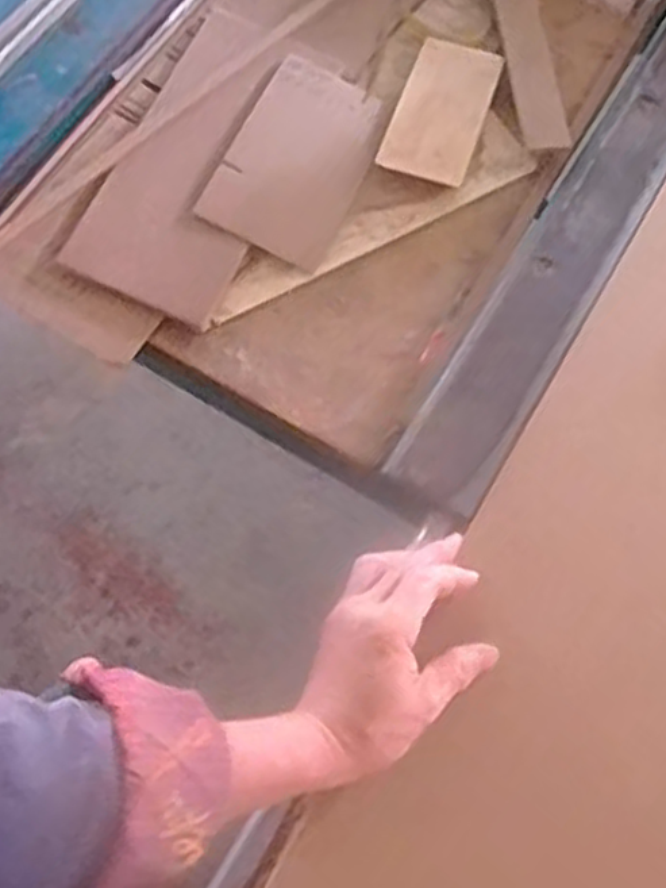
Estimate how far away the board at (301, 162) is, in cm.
75.3
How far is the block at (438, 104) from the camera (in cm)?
77.6
